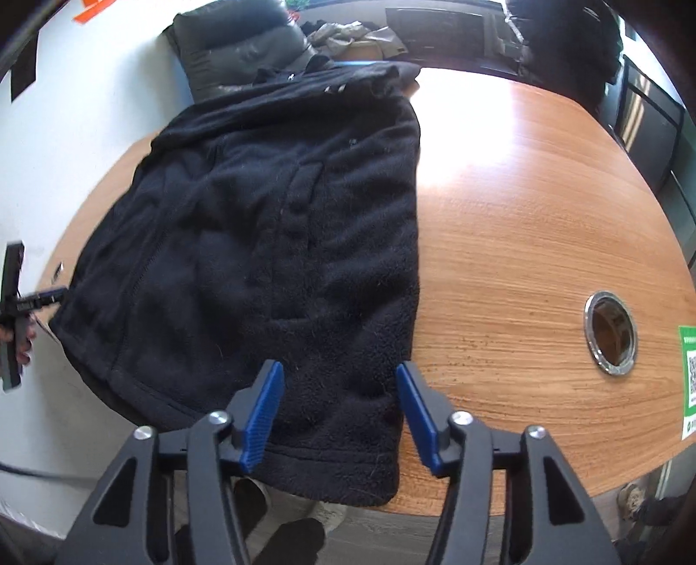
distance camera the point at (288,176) About 21.7 cm
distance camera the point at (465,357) About 12.7 cm
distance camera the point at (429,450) About 6.9 cm
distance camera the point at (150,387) About 15.9 cm
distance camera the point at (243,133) About 29.8 cm
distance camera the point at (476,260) About 15.1 cm
